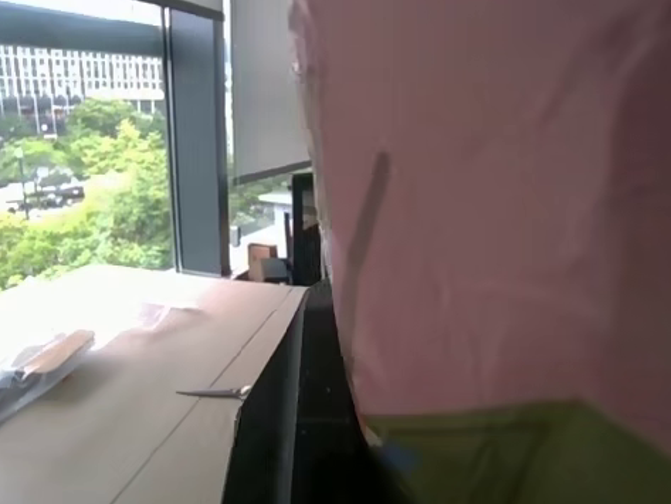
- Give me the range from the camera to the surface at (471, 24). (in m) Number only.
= 0.051
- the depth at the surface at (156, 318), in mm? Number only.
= 761
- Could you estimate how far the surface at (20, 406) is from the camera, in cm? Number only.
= 54.5
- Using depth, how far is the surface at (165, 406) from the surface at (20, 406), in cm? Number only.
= 14.1
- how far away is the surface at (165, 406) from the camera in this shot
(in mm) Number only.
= 554
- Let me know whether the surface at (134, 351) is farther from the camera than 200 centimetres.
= No
